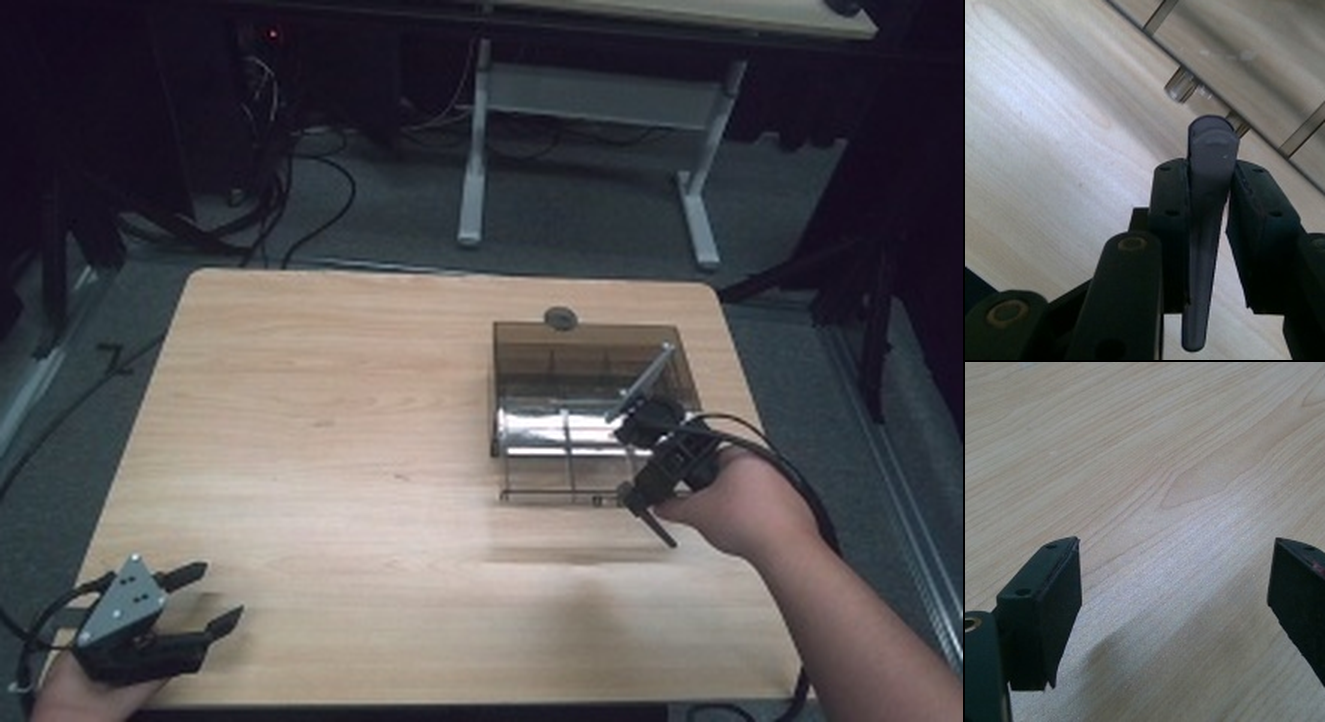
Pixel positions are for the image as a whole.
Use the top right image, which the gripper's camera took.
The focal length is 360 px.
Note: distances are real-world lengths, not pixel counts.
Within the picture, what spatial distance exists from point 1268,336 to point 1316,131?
0.141 meters

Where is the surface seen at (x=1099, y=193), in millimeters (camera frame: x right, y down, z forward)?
(-28, 8, 225)

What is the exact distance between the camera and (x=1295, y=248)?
0.071 m

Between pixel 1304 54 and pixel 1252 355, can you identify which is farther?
pixel 1252 355

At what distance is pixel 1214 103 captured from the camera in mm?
205

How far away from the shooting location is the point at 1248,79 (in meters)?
0.200

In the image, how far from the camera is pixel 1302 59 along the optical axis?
0.194m

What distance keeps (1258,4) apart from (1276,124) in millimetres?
68

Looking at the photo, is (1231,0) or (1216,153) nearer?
(1216,153)

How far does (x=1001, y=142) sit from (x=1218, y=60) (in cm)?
13.9

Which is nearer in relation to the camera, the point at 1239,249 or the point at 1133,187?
the point at 1239,249

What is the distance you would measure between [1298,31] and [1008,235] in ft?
0.710

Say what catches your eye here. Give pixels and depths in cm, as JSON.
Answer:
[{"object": "slim grey utensil", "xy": [1208, 218], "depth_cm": 10.2}]

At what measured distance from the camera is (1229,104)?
205 mm

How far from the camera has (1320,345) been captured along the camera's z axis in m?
0.058

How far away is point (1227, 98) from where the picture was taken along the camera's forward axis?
0.204 meters

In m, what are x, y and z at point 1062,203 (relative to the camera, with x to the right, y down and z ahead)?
(-0.051, 0.014, 0.229)

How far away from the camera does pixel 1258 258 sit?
7.5 cm
